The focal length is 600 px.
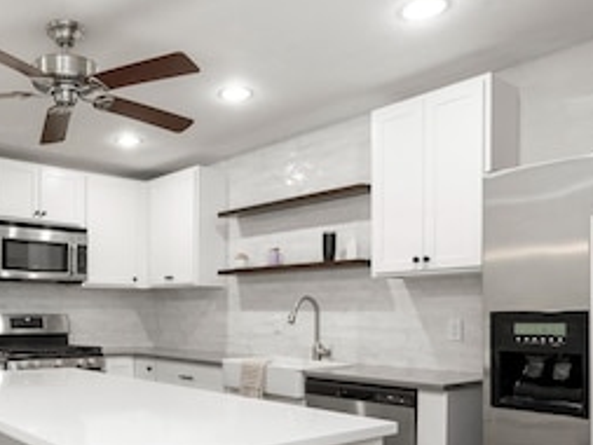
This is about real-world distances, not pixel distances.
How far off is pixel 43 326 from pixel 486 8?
3618 mm

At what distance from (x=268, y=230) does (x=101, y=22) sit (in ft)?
7.69

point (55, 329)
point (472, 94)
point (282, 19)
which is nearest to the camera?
point (282, 19)

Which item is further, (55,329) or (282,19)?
(55,329)

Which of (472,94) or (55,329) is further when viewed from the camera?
(55,329)

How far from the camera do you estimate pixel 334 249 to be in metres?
4.14

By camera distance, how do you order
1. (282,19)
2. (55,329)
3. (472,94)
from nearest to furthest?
(282,19)
(472,94)
(55,329)

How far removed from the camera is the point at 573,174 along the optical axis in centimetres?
264

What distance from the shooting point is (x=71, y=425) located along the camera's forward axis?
1.46 m

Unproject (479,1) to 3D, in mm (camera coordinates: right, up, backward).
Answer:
(661, 847, -2868)

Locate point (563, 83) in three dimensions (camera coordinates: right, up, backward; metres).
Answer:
(1.18, 0.61, -3.44)

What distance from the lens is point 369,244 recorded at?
13.2 feet

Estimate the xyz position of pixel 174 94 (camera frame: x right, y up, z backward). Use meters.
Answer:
(-0.74, 0.72, -3.58)

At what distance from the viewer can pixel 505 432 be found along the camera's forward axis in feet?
8.61

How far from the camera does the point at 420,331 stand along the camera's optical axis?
147 inches

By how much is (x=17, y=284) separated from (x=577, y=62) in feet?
12.6

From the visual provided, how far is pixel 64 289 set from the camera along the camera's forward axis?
485cm

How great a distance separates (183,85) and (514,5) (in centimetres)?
155

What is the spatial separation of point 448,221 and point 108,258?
2705mm

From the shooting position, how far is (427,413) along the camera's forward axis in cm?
300

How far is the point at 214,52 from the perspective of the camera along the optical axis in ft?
10.1

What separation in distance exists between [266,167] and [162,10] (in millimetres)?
2198
